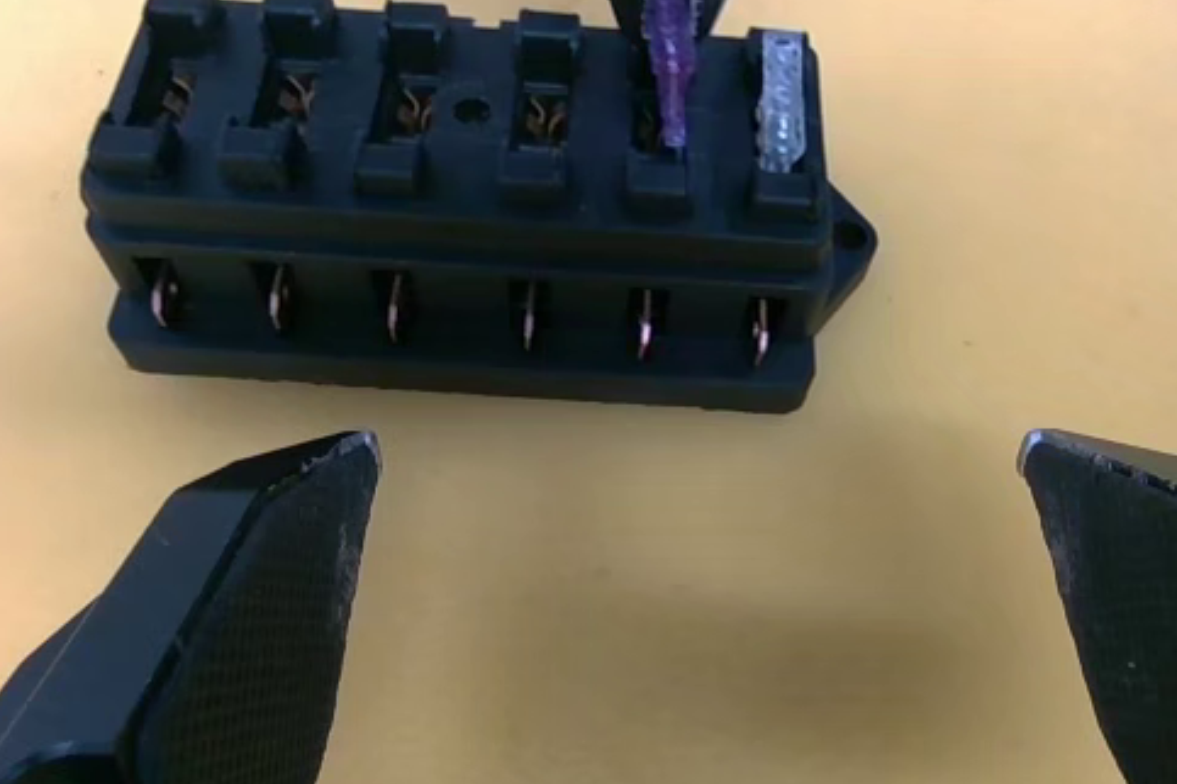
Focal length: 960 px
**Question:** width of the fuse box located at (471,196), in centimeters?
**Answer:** Around 4.7 cm across.

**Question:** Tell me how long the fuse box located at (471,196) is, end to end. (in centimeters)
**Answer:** 10.0 cm end to end.

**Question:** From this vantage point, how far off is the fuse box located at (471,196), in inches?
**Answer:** Depth: 4.4 in.

